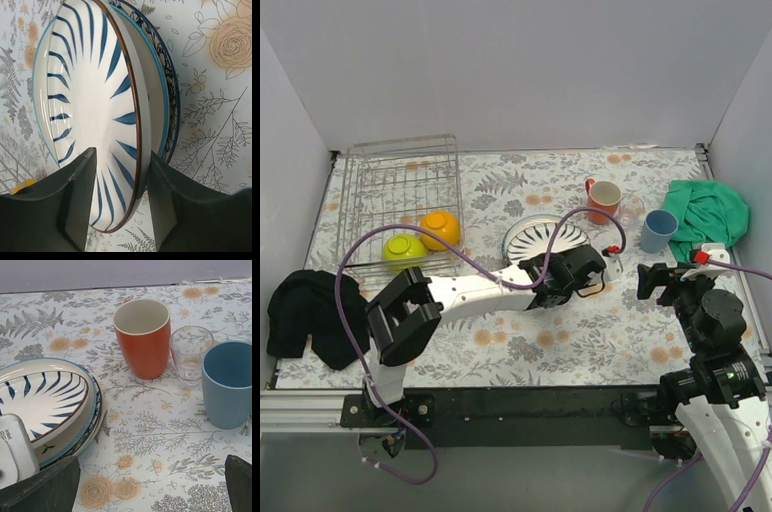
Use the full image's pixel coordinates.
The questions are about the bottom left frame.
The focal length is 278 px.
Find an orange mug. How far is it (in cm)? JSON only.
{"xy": [141, 335], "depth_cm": 36.6}
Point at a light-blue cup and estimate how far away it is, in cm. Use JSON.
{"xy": [235, 381], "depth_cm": 37.7}
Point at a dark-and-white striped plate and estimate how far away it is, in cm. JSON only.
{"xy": [44, 395], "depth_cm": 41.2}
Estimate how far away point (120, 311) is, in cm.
40.2
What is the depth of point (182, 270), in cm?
60.8
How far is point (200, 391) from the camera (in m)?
0.436
